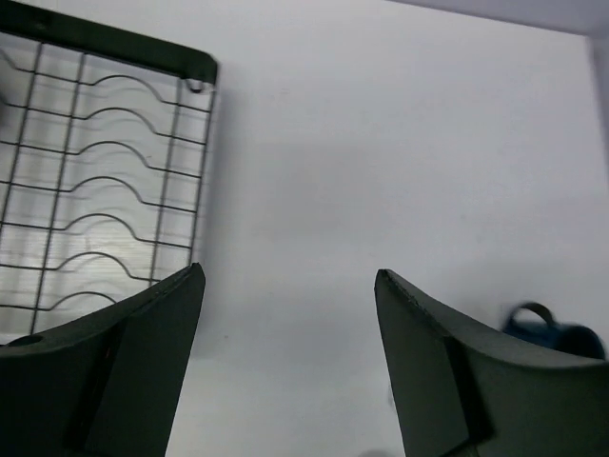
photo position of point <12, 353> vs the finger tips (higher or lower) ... Lower
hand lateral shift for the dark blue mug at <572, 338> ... Right: 31.4 centimeters
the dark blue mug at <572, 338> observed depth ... 42.3 centimeters
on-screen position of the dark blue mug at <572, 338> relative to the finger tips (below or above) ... Below
